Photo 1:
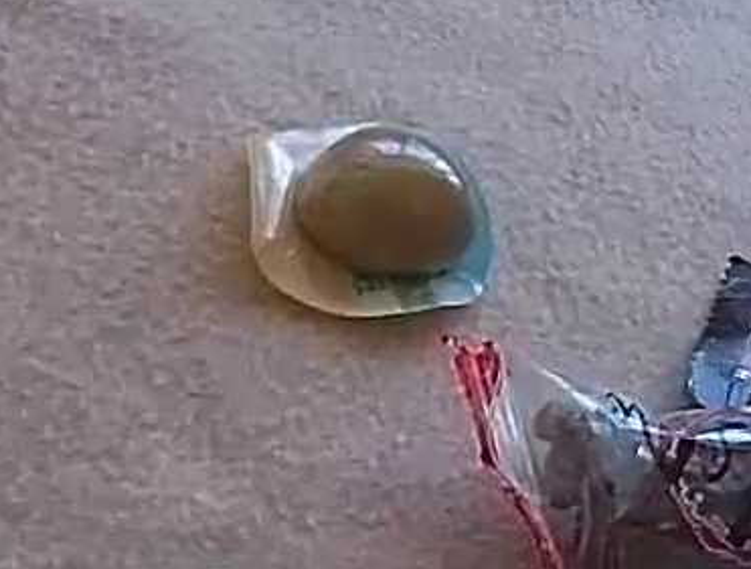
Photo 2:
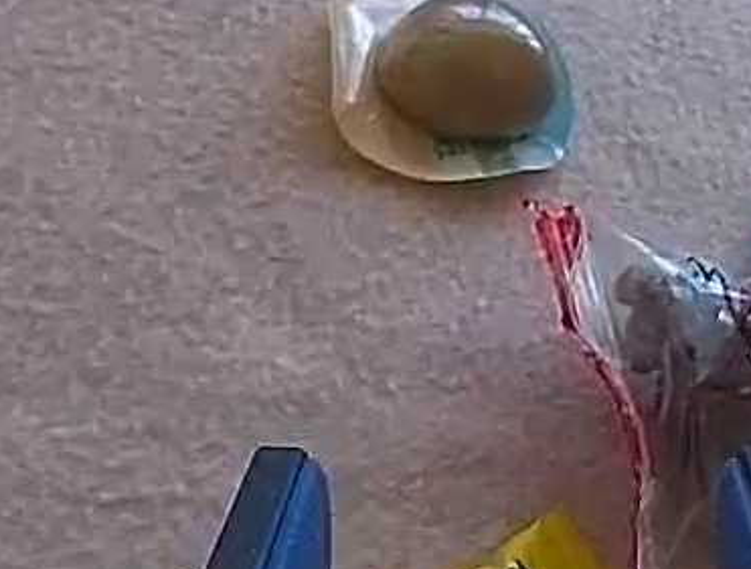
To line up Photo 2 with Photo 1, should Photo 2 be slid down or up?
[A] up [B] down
B
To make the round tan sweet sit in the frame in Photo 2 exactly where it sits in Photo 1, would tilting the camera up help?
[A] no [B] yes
B
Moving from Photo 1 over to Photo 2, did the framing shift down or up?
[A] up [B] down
B
